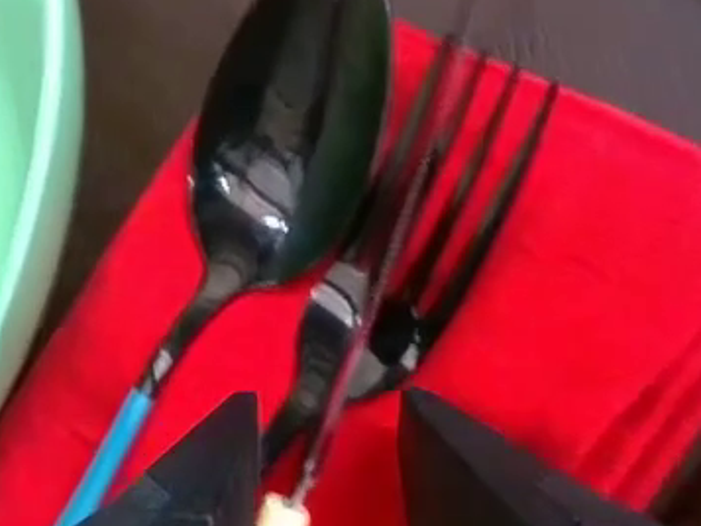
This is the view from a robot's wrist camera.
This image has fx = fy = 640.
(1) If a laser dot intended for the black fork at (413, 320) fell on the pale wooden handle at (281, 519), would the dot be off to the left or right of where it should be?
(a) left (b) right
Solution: a
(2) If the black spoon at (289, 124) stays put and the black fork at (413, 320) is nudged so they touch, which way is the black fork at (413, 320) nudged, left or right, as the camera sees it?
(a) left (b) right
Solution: a
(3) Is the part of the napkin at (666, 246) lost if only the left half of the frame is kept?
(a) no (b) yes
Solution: b
